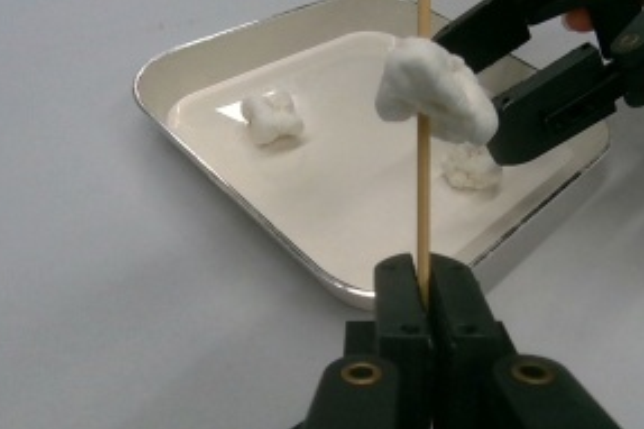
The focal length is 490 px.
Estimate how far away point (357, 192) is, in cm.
18.2
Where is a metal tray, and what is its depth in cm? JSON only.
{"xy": [324, 185], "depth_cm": 18.2}
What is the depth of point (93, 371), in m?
0.131
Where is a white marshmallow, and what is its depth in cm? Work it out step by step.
Location: (274, 122)
Opposite edges: (248, 122), (294, 110)
Apparent span = √((294 − 248)² + (122 − 110)²) = 48 px
Actual span ≈ 1.9 cm
Distance from the camera = focal length × actual span / apparent span = 490 × 1.9 / 48 = 19.4 cm
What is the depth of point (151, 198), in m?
0.171
